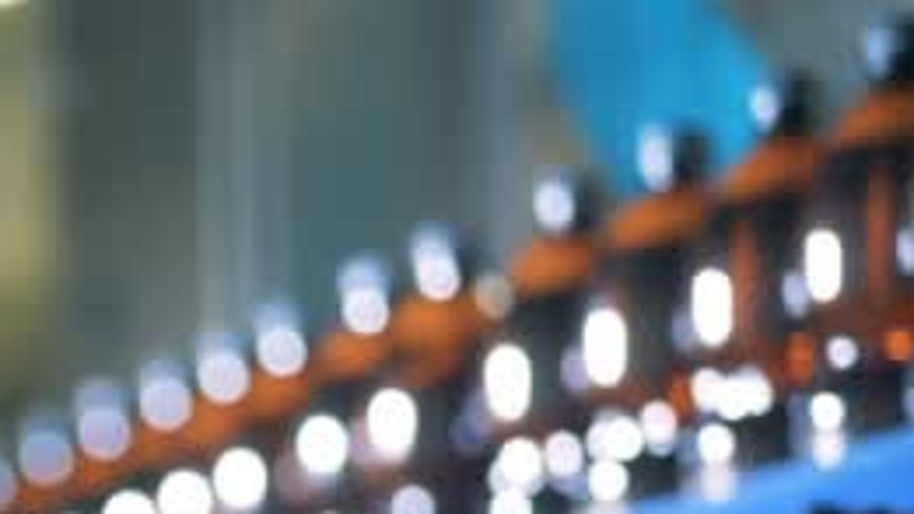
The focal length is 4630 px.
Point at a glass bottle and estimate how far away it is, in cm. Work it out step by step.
Pixel: (754, 295)
Opposite edges: (719, 494), (786, 75)
Apparent size = sqrt((786 - 719)^2 + (494 - 75)^2) = 424 px
Physical size: about 19.0 cm
Depth = focal length * physical size / apparent size = 4630 * 19.0 / 424 = 207.5 cm
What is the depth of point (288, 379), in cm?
263.9
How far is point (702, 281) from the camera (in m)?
2.12
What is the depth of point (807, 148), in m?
2.07
